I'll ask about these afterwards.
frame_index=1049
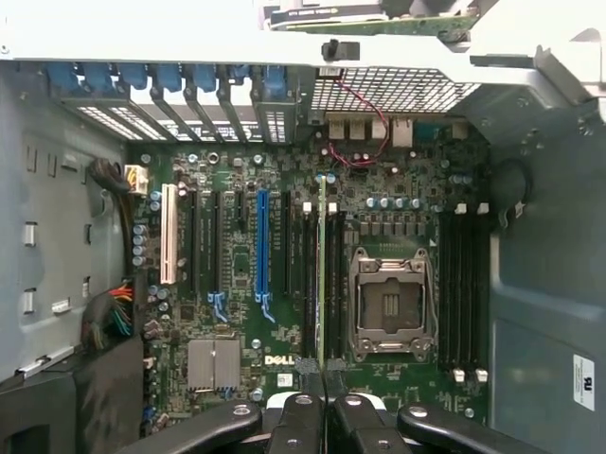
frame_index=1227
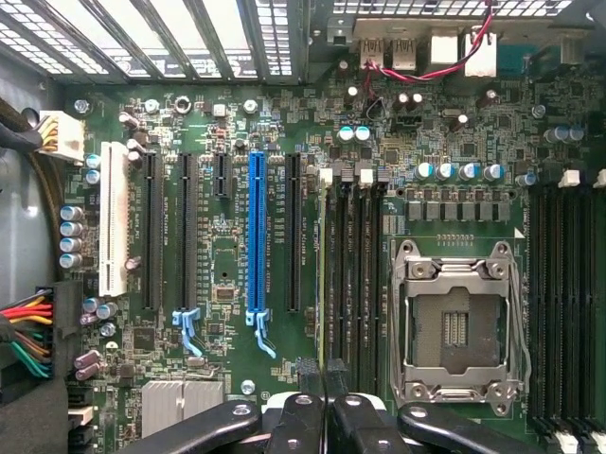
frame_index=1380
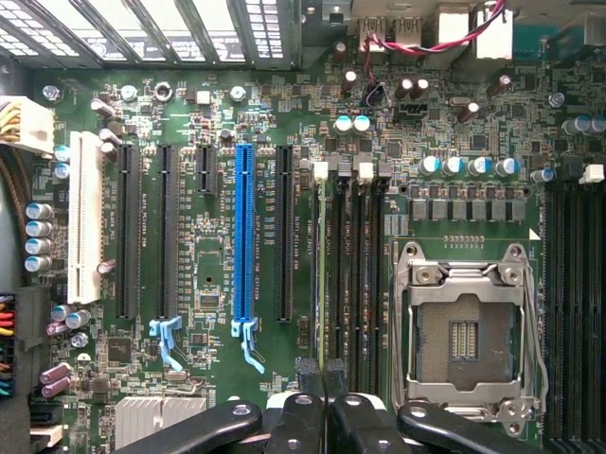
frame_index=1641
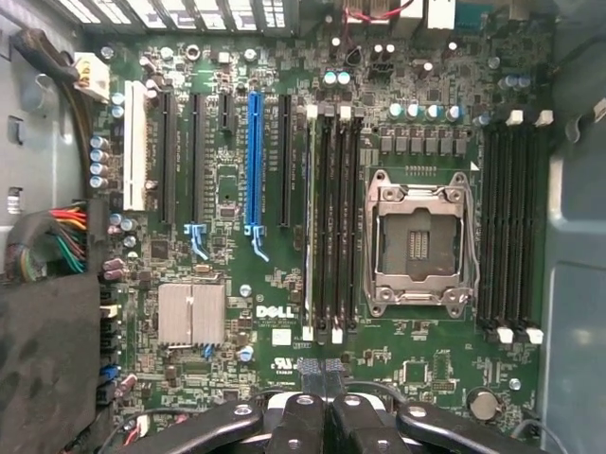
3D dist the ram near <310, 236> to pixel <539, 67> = 0.203 metres
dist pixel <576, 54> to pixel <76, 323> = 0.350 metres
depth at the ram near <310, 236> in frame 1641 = 0.259 metres
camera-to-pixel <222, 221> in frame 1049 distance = 0.331 metres
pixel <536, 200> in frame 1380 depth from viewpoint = 0.199 metres
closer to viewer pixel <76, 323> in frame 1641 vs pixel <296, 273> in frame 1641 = pixel <76, 323> in frame 1641
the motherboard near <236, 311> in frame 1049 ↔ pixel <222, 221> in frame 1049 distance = 0.081 metres
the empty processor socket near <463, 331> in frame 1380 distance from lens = 0.196 metres
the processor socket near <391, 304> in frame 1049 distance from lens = 0.335 metres
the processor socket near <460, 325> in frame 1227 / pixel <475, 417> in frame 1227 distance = 0.056 metres
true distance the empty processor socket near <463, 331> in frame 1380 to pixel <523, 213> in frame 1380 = 0.070 metres
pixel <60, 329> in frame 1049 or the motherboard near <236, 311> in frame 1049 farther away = the motherboard near <236, 311> in frame 1049
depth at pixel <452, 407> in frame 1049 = 0.338 metres
